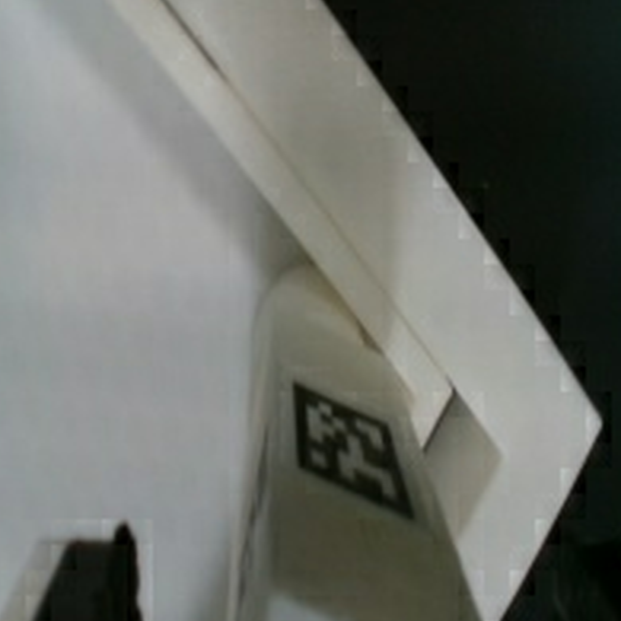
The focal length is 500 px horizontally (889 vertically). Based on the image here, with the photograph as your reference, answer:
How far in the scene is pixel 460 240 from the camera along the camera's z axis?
0.406 feet

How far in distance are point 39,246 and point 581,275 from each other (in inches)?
6.41

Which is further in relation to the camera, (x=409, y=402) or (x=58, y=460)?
(x=58, y=460)

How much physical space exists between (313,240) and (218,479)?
0.205ft

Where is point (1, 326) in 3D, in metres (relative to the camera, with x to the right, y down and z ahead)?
(-0.089, 0.003, 0.145)

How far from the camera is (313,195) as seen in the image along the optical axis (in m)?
0.119

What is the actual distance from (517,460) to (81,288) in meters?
0.125

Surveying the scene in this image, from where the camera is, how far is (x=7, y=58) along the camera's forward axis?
133 millimetres

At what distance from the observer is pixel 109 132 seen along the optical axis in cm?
13.9

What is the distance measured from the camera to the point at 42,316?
0.146m

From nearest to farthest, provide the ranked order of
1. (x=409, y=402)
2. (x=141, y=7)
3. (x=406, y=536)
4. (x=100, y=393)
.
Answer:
(x=406, y=536), (x=141, y=7), (x=409, y=402), (x=100, y=393)

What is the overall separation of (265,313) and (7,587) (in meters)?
0.098

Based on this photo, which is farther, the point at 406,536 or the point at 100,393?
the point at 100,393

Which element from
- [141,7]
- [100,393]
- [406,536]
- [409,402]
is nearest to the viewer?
[406,536]

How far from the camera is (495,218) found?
154mm

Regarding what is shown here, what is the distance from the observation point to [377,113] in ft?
0.382

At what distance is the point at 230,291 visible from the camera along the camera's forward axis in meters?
0.149

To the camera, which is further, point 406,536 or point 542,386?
point 542,386

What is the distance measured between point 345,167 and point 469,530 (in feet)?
0.224

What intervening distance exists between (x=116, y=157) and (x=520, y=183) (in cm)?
11.8

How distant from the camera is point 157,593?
16.5 centimetres

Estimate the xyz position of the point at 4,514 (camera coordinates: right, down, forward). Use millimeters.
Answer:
(-94, 35, 156)

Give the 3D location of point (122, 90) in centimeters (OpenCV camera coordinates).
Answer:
(-5.1, -3.4, 13.7)
